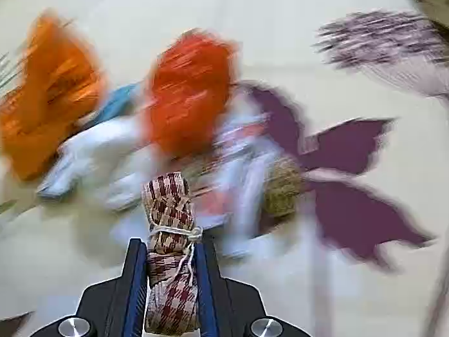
longest side of the orange bag at (49, 107): 88 mm
depth to the red bag at (188, 100): 173 mm
front-most of the orange bag at (49, 107), the white wad: The white wad
spatial distance the orange bag at (49, 107) to the red bag at (188, 100): 83 mm
